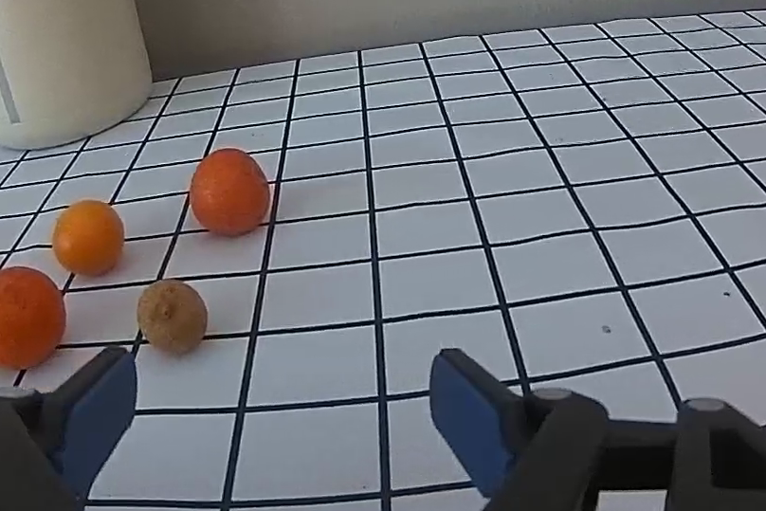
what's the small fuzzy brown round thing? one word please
kiwi

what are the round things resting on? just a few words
a white cloth with black grid lines

How wide does the hand have to open to take the small brown fruit at (173, 314)?
It's about 2.6 cm across.

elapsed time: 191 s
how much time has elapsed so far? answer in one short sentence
191 seconds have elapsed.

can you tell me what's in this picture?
a gripper with blue pads is reaching over a white surface with a black grid, with a few orange and red-orange round fruits, a brown one and a cream-coloured container on the left.

